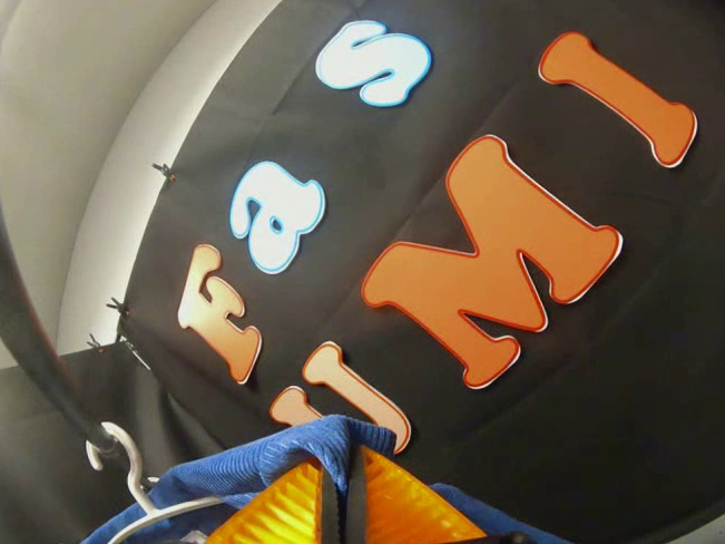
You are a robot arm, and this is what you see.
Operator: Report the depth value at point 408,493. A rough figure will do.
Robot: 9 centimetres
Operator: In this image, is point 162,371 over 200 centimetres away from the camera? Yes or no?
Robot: no
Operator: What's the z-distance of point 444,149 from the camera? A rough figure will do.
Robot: 55 centimetres
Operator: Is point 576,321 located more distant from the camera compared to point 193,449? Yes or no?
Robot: no
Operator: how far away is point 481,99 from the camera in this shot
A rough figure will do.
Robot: 51 centimetres
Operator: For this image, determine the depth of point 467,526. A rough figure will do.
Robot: 7 centimetres
